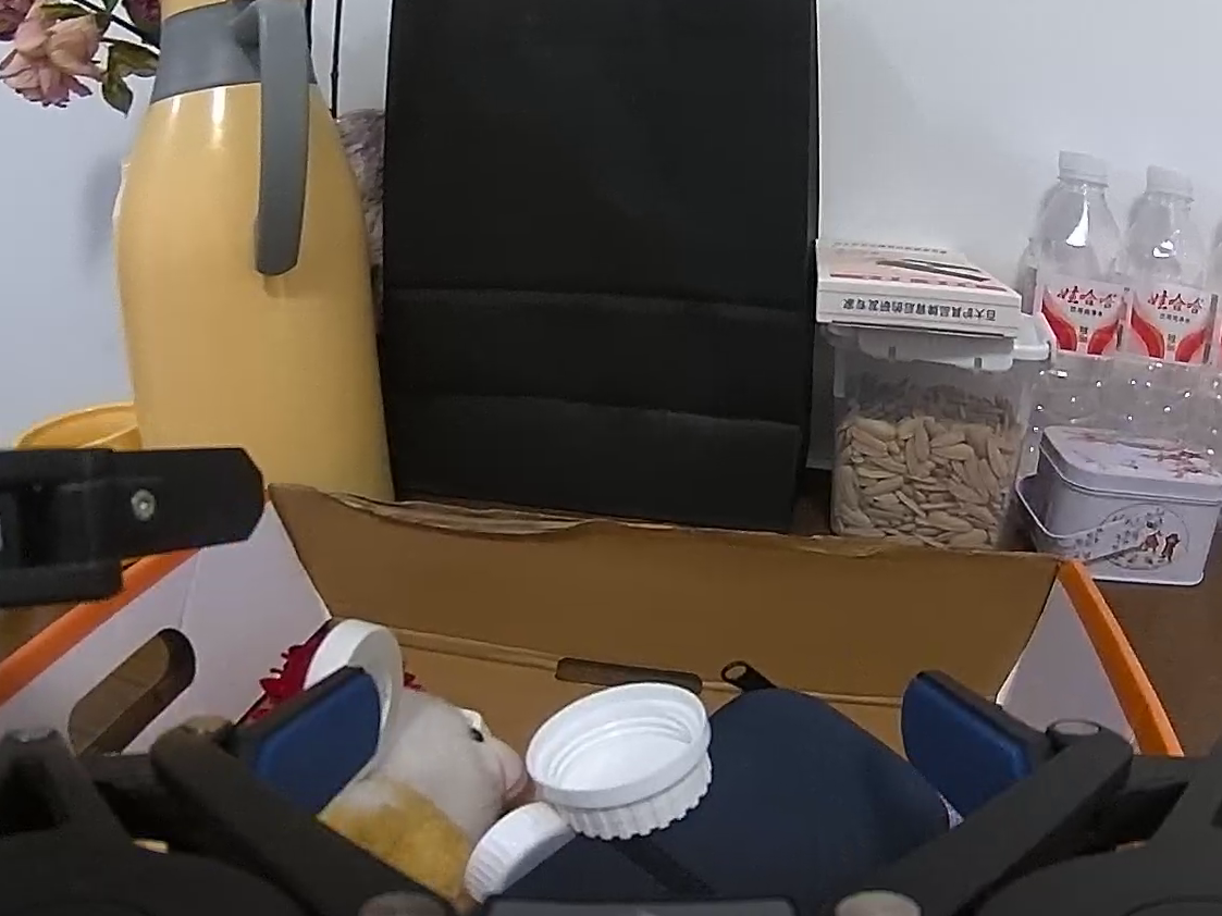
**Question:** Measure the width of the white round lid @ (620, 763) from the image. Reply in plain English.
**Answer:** Side to side, the width of the white round lid @ (620, 763) is about 4 cm.

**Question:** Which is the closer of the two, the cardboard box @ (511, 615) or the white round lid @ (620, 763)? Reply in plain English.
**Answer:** Of the cardboard box @ (511, 615) and the white round lid @ (620, 763), the camera is closer to the white round lid.

